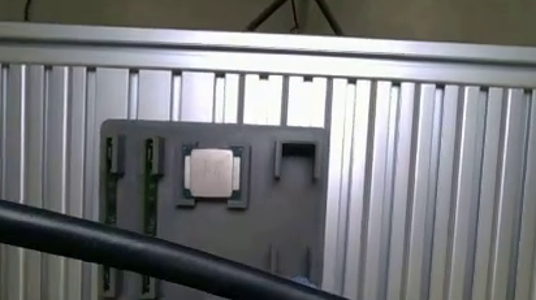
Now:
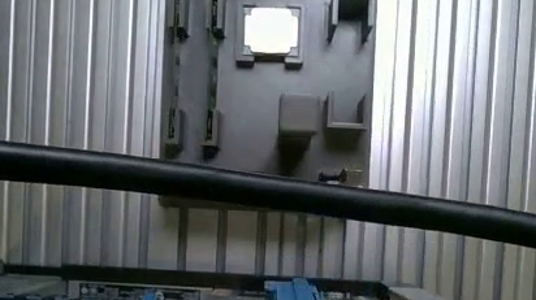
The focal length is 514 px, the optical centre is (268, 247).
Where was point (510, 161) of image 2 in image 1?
out of view
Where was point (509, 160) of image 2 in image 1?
out of view
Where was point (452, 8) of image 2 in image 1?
[411, 141]
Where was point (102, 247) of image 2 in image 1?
out of view
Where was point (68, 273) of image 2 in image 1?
out of view
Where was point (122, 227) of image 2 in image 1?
out of view
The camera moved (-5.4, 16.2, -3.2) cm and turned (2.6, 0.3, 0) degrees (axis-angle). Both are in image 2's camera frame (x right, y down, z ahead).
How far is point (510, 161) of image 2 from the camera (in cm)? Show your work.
Match in image 1: out of view, so can't triangulate
Depth by eye ≈ 50.9 cm
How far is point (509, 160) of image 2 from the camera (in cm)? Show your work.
Match in image 1: out of view, so can't triangulate
Depth by eye ≈ 51.1 cm
